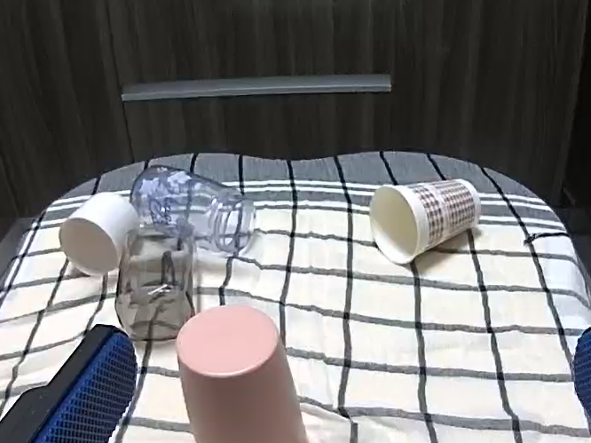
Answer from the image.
Query: Along the viewing direction, how far away is the pink cup at (235, 375) in millimetres?
Result: 268 mm
Query: The white cup at (413, 219) — how wide is it in reality in millimetres?
Result: 61 mm
Query: Length of the white cup at (413, 219) in millimetres?
Result: 109 mm
Query: the depth at the white cup at (413, 219) in millimetres?
Result: 490 mm
